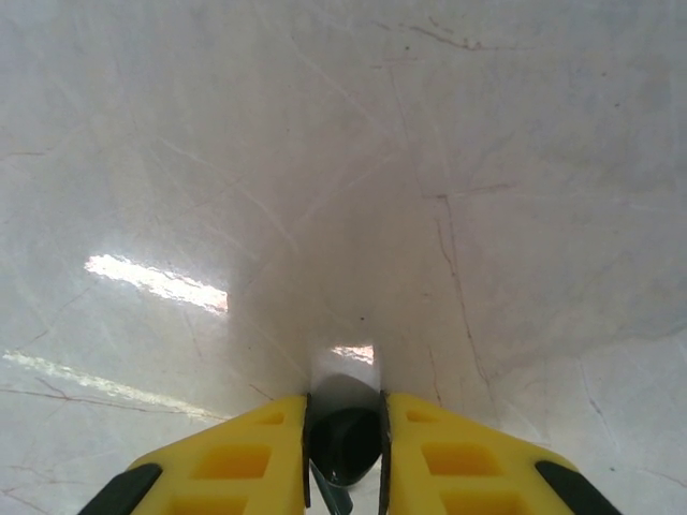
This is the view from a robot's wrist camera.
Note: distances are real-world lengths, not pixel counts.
**Question:** Between point (315,173) and point (529,338), what's the distance? Answer in a sentence.
**Answer:** Measured point to point, point (315,173) and point (529,338) are 54 mm apart.

**Question:** Between point (158,89) and point (22,324), what's the distance? Answer in a sentence.
**Answer:** Measured point to point, point (158,89) and point (22,324) are 58 mm apart.

**Question:** Between point (426,490) and point (440,69), what's the distance? Answer in a sentence.
**Answer:** Measured point to point, point (426,490) and point (440,69) are 61 mm apart.

**Question:** How much distance separates the camera from point (529,338)? Tell me briefly.
**Answer:** Looking through the camera, point (529,338) is about 84 mm away.

